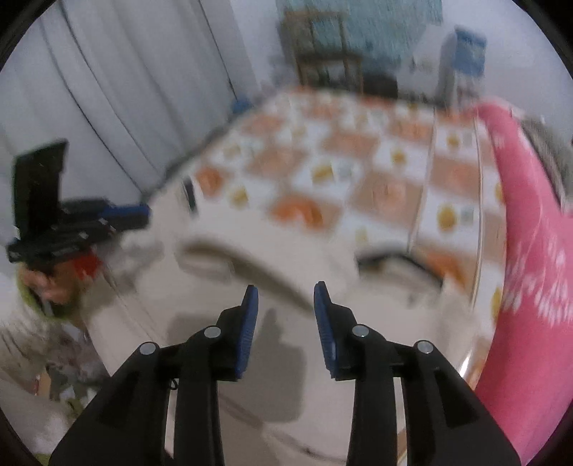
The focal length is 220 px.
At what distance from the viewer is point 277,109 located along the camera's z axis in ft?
1.571

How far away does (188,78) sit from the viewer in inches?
43.41

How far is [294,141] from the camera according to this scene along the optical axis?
1.296 ft

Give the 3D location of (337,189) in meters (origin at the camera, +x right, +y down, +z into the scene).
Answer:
(0.079, -0.070, 0.311)

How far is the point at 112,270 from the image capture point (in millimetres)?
309

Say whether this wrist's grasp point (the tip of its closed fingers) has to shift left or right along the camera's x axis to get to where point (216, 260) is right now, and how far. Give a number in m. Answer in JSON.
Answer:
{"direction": "left", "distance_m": 0.086}

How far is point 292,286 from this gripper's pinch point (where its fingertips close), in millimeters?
95

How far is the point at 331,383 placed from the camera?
0.162 meters

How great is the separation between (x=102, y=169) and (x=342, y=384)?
4.787ft

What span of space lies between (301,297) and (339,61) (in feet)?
4.520

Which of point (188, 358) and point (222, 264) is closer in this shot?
point (188, 358)

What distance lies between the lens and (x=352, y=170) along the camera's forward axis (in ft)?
1.063

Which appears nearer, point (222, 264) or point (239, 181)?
point (222, 264)

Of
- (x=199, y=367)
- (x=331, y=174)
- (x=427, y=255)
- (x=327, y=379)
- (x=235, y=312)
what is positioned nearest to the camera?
(x=199, y=367)

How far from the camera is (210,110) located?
1352 mm

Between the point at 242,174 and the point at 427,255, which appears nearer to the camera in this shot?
the point at 427,255

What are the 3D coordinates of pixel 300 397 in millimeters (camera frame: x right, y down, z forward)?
(15, 143, 159)

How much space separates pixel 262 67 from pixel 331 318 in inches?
76.32

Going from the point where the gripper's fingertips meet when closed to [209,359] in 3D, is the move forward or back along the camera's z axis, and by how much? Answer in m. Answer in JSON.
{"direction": "back", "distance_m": 0.060}

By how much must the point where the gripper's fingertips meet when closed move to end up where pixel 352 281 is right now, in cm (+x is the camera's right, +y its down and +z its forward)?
(6.7, 0.8, 8.2)

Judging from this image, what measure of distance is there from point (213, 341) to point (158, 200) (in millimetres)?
353

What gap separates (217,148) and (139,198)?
1133mm

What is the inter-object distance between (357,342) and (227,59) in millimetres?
1984

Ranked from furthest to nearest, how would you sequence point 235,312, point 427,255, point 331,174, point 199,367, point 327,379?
point 331,174 > point 427,255 > point 327,379 > point 235,312 > point 199,367

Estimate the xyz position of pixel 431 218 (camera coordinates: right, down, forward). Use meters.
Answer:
(0.199, -0.025, 0.249)

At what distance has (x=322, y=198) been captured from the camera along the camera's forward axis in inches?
12.10

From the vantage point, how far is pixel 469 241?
0.211m
